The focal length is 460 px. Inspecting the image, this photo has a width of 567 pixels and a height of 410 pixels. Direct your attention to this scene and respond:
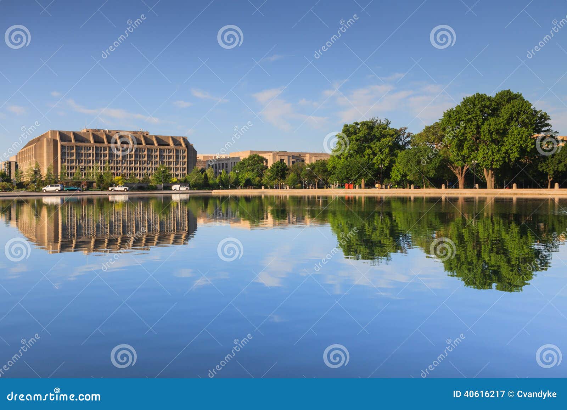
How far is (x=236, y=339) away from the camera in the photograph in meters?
6.43

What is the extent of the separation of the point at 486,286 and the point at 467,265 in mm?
2141

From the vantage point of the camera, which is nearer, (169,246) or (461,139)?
(169,246)

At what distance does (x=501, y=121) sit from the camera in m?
64.1

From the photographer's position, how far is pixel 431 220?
23.8 metres

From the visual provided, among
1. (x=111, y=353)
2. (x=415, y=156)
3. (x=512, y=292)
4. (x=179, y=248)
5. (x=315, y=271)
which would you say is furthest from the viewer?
(x=415, y=156)

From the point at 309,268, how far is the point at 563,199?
49404 millimetres

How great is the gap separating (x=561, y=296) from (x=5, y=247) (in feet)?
50.6

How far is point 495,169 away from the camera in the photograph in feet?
234

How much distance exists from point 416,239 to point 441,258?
13.3ft

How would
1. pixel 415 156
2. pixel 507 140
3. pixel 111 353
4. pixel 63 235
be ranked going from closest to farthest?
pixel 111 353
pixel 63 235
pixel 507 140
pixel 415 156

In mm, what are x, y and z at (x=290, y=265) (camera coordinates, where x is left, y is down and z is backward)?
(-188, 1556, -11945)

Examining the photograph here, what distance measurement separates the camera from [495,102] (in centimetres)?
6738

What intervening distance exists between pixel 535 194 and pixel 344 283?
6051 cm

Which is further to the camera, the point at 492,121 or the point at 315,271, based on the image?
the point at 492,121

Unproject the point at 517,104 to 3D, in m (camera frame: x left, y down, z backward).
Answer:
(-32.52, -14.03, -64.25)

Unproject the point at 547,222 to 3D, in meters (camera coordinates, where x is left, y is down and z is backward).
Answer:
(-12.78, 0.86, -22.41)

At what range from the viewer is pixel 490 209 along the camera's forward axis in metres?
31.7

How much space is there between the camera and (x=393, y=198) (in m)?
57.2

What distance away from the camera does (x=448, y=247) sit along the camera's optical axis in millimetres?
14109

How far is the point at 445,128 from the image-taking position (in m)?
73.1

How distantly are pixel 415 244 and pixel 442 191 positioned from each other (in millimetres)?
59028

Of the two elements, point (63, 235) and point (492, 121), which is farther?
point (492, 121)
